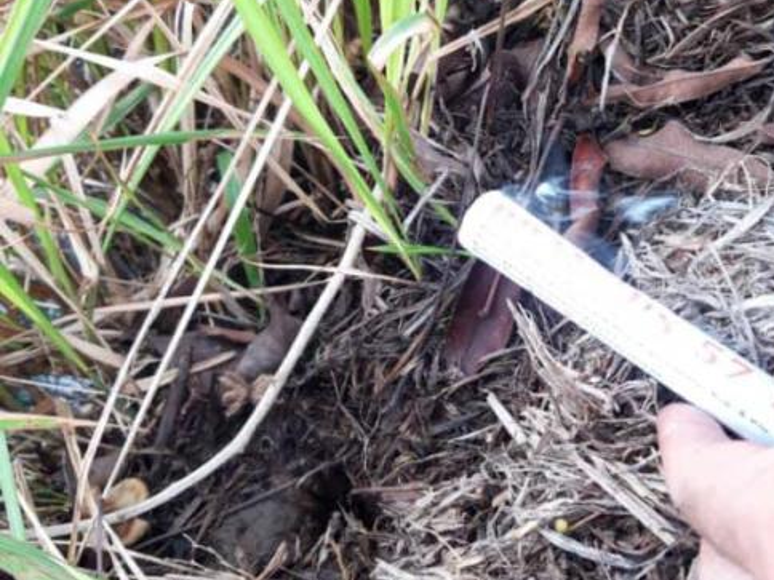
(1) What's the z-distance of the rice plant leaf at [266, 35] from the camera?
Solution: 454 mm
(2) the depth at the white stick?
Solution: 477 mm
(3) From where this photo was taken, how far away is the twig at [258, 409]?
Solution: 518 mm
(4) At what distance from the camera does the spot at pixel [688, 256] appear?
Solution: 499 mm
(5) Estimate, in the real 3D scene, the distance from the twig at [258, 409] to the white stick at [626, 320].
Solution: 117 mm
